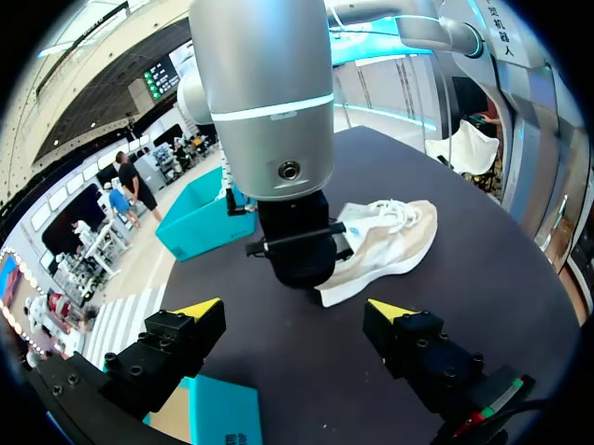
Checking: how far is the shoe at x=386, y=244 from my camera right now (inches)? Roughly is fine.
I'd estimate 11in.
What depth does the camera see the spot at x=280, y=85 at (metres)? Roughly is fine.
0.09m.
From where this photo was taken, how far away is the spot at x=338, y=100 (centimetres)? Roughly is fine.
The camera is 520cm from the spot at x=338, y=100.
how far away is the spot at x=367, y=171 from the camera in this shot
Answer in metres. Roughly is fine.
The camera is 0.61m from the spot at x=367, y=171.
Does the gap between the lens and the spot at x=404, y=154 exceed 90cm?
No
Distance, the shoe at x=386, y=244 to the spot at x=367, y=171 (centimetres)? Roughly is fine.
Roughly 40cm in a straight line.
